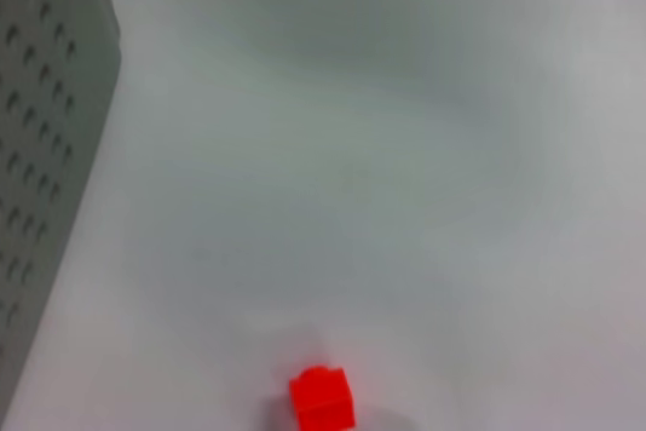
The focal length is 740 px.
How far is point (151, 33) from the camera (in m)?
0.236
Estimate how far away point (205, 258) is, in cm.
21.9
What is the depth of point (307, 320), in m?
0.215
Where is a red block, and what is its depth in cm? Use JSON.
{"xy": [322, 400], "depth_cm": 19.6}
